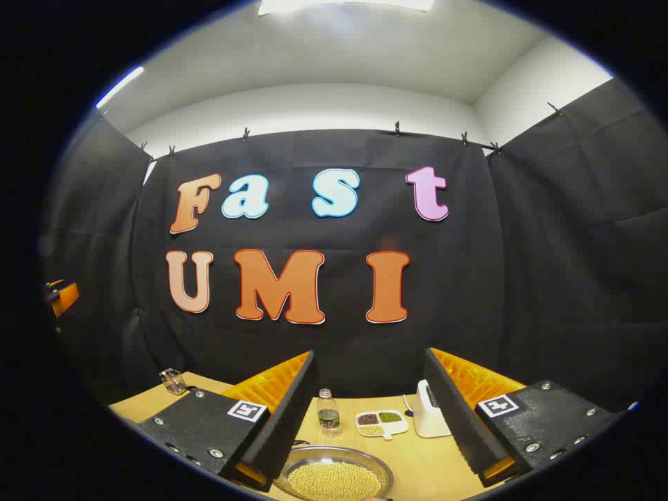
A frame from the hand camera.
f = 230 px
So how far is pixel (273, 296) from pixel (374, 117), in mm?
1858 mm
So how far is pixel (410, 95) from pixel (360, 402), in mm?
2728 mm
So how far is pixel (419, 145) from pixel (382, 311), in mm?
839 mm
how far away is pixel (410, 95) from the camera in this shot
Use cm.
165.0 cm
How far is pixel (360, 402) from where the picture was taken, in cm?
61.2 cm
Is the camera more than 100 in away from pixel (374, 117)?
no
